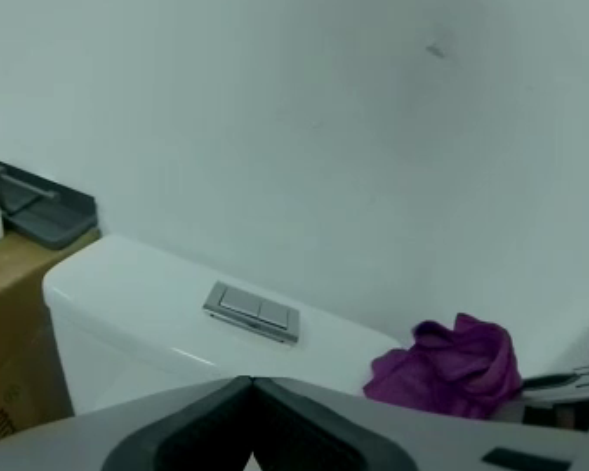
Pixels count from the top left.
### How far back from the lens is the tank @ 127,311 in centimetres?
Maybe 17.8 cm.

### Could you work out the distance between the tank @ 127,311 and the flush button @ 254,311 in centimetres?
That's roughly 10.9 cm.

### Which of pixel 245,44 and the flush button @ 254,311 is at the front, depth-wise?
Pretty sure it's the flush button @ 254,311.

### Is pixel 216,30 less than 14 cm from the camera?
No.

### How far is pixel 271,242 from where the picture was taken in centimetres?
About 37.3 cm.

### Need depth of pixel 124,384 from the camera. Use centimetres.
19.3 cm.

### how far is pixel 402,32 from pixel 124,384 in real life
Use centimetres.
Roughly 49.8 cm.

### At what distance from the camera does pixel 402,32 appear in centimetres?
Approximately 27.6 cm.

